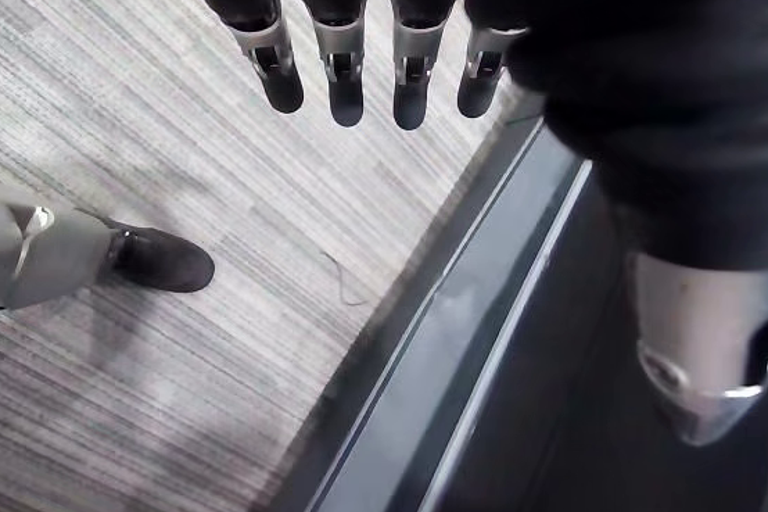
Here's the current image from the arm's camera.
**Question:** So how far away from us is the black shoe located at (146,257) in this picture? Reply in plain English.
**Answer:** It's roughly 474 millimetres from the lens.

